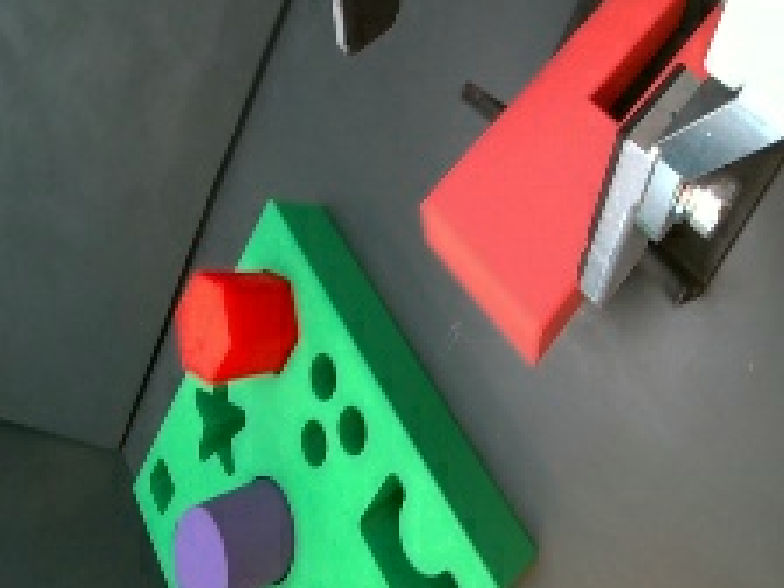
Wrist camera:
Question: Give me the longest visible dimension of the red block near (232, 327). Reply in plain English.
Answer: I make the red block near (232, 327) about 6.9 cm.

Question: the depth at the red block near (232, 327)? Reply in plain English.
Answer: Its depth is about 30.8 cm.

